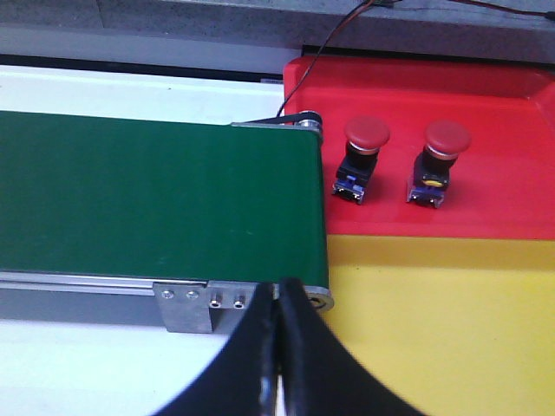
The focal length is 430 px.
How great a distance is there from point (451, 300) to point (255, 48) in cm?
33.8

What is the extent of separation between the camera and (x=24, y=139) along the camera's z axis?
0.34 m

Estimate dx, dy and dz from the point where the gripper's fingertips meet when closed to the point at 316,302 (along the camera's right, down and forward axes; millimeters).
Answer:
(23, 35, 157)

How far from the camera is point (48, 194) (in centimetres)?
30.3

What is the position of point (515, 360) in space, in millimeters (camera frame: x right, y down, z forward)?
(174, 118, 312)

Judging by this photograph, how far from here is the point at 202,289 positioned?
267 mm

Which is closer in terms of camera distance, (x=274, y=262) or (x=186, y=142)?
(x=274, y=262)

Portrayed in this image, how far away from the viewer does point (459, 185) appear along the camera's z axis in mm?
425

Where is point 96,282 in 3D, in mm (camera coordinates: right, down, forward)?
(-111, 53, 268)

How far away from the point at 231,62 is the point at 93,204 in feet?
0.92

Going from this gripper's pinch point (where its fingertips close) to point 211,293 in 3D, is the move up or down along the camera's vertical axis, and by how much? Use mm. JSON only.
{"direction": "down", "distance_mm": 28}

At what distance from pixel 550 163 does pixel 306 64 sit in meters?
0.28

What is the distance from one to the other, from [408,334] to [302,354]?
0.27 metres

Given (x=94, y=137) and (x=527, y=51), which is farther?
(x=527, y=51)

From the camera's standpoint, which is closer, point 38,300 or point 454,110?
point 38,300

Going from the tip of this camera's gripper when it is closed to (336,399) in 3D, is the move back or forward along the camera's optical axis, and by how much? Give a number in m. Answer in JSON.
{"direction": "back", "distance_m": 0.053}

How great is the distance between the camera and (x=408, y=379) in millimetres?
301

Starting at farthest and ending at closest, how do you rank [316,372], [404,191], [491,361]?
[404,191] > [491,361] > [316,372]

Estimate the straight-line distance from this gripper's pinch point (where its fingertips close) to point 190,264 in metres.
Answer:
0.17

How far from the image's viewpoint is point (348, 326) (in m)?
0.32

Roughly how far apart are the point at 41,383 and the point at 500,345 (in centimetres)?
32.6

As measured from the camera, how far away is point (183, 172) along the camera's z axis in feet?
1.07

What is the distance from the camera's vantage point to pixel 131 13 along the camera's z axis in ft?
1.49

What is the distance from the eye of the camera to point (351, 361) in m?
0.07

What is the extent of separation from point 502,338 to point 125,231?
28.5 cm

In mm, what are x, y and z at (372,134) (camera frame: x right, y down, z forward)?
(80, -52, 351)

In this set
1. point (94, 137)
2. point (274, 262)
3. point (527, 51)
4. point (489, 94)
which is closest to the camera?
point (274, 262)
